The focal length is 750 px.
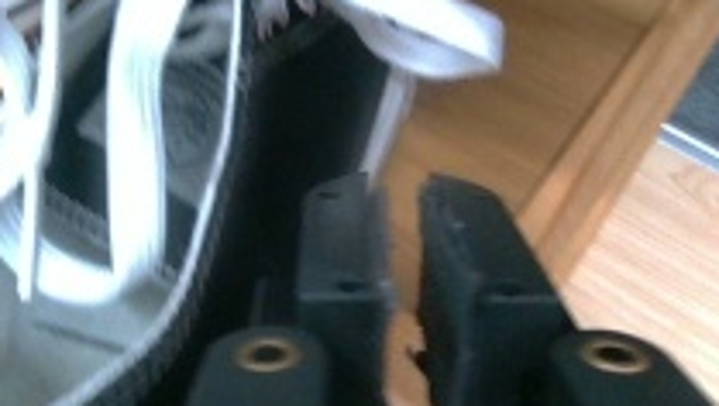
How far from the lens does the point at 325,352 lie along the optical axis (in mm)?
79

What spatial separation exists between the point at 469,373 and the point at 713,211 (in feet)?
1.415

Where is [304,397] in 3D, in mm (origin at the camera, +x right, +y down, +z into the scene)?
(-5, 17, 66)

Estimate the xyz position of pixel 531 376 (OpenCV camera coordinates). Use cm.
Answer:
(1.7, 1.8, 7.8)

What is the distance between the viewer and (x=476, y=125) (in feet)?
0.763

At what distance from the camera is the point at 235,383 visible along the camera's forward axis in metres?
0.068

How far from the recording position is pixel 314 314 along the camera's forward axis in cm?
7.9

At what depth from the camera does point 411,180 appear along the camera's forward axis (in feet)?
0.719

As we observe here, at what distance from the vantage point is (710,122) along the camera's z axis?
1345 millimetres

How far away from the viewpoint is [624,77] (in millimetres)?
246

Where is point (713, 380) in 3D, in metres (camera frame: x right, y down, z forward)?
(0.184, 0.093, 0.399)

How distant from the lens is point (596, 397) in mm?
66

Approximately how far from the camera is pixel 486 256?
0.087m
